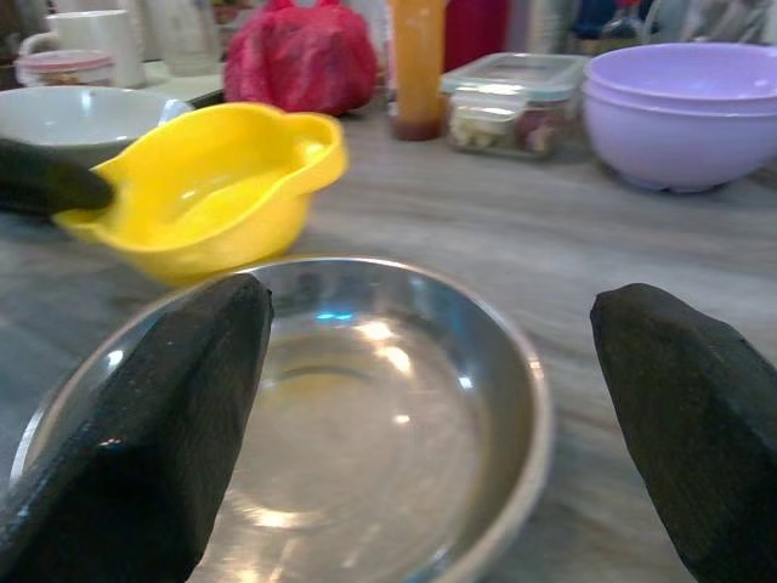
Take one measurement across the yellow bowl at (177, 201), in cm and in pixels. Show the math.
Real size ≈ 13.3 cm
Opposite edges: (76, 234), (344, 148)
Size in pixels = √((344 - 76)² + (234 - 148)²) = 281 px
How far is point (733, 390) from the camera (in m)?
0.061
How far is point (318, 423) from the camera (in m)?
0.187
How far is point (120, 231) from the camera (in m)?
0.244
